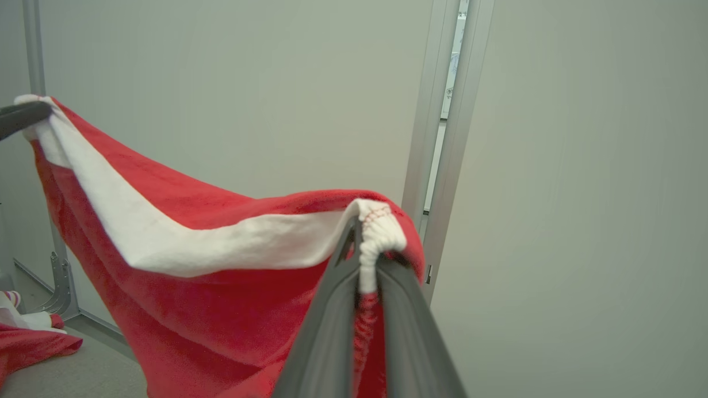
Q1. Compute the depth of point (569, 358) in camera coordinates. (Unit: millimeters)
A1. Maybe 420 millimeters.

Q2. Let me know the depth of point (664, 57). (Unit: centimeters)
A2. Depth: 31.2 centimeters.

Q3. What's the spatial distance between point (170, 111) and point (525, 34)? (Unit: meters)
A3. roughly 0.621 meters

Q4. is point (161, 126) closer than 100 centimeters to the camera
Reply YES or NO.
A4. YES

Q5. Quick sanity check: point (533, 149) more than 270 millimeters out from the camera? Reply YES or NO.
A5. YES

